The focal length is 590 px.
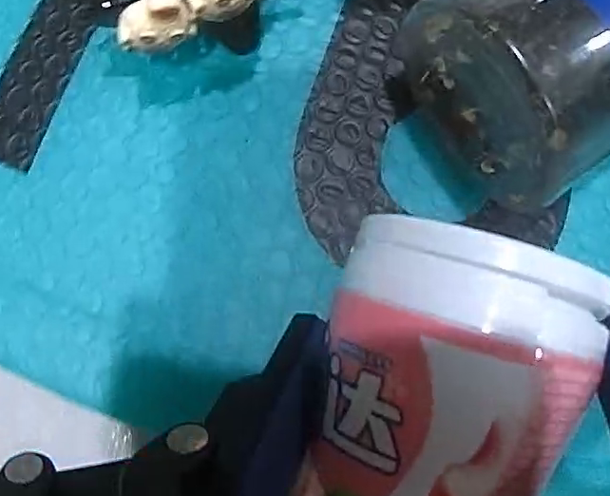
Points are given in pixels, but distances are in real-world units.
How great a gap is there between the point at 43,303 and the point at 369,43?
0.12m

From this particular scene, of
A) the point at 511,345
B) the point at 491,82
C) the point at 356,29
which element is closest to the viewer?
the point at 511,345

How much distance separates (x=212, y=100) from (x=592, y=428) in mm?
143

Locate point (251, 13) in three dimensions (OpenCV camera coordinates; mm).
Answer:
(-17, -62, 151)

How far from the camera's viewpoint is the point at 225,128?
6.28 inches

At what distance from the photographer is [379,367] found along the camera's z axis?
0.317 ft

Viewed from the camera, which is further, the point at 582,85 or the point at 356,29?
the point at 356,29

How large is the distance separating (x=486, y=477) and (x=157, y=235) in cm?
10.4

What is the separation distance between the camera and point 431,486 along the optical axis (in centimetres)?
9.3

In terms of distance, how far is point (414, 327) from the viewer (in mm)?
93

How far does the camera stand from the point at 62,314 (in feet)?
0.50

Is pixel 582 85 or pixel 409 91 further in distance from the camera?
pixel 409 91

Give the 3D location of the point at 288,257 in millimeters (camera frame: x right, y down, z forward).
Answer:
(-4, 3, 154)

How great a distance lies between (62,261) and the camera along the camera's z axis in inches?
6.10

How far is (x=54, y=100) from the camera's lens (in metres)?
0.16

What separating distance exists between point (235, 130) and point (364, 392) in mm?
88

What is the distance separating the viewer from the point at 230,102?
0.527ft

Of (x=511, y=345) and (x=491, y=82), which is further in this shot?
(x=491, y=82)

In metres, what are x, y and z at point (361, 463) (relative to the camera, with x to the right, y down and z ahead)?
(0.008, 0.038, 0.099)

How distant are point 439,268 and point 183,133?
93 millimetres

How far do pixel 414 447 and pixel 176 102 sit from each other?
11.3 centimetres

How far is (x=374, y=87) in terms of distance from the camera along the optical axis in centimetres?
16.1

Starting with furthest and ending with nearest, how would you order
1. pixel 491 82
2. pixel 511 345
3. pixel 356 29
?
pixel 356 29
pixel 491 82
pixel 511 345
